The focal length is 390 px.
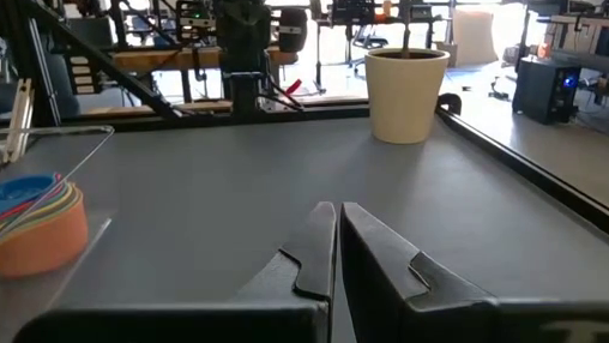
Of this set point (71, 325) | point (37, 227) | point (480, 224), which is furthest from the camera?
point (480, 224)

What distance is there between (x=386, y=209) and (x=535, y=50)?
4.29 metres

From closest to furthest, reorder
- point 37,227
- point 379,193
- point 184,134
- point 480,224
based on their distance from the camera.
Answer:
1. point 37,227
2. point 480,224
3. point 379,193
4. point 184,134

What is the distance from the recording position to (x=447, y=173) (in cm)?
50.2

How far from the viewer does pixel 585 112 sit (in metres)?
3.54

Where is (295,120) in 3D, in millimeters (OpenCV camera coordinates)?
(-17, -96, 731)

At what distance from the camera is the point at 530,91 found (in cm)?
342.8

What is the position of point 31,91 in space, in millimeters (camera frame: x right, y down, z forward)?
(-496, -145, 702)

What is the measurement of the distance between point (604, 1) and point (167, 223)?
4.05m

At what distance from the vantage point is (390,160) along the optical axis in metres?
0.55

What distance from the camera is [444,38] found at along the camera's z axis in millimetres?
4040

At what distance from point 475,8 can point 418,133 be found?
398.0 cm

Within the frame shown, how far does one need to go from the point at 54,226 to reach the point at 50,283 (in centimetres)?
5.0

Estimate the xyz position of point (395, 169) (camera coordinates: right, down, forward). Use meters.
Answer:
(0.120, -0.003, 0.515)

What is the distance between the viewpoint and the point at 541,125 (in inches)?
129.85

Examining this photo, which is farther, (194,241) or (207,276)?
(194,241)

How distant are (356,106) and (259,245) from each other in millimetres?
454

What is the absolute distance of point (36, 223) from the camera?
0.34 meters

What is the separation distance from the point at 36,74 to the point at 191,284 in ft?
1.98

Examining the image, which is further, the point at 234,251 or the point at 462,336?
the point at 234,251

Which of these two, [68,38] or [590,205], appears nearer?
[590,205]

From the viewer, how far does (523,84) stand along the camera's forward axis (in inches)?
137.11

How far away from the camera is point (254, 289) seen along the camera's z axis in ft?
0.20
